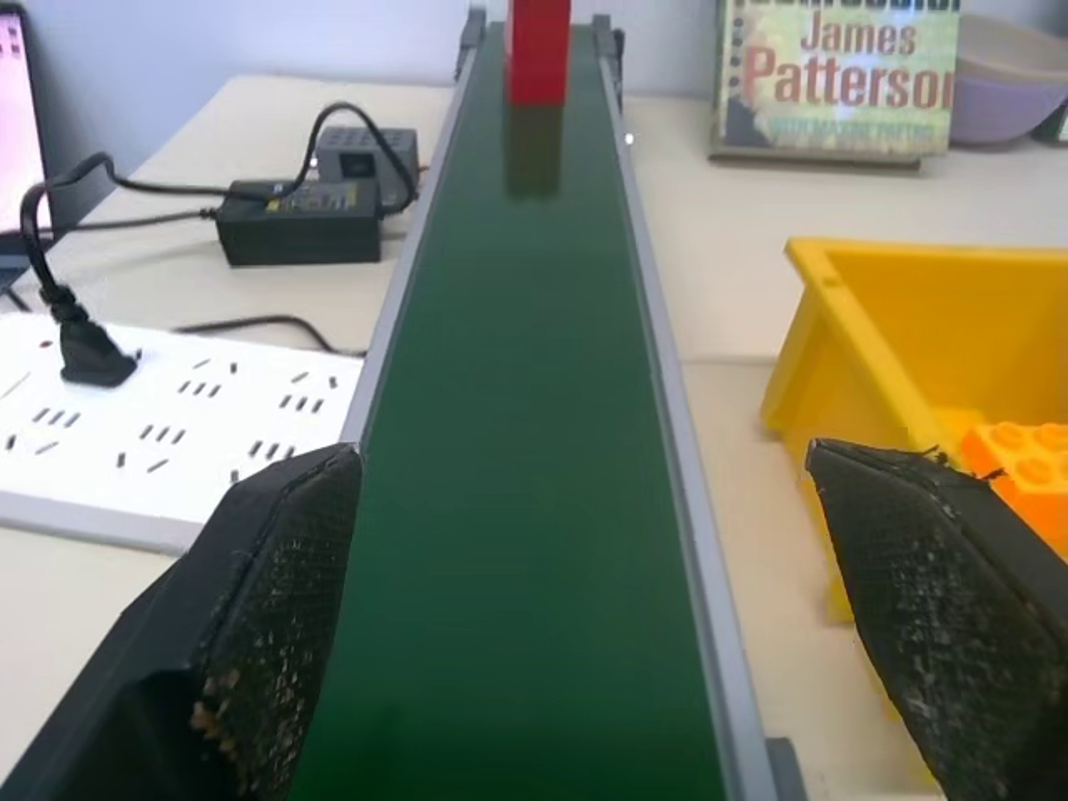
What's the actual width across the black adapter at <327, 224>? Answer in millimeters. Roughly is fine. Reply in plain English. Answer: Around 41 millimeters, I'd say.
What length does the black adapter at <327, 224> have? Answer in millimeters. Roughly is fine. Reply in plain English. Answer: Somewhere around 87 millimeters.
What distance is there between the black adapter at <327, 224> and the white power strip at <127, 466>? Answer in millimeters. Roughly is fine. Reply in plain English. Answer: Around 186 millimeters, point to point.
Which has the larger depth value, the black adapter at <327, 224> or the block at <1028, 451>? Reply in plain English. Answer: The black adapter lies farther out.
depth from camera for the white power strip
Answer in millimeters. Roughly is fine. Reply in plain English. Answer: Somewhere near 222 millimeters.
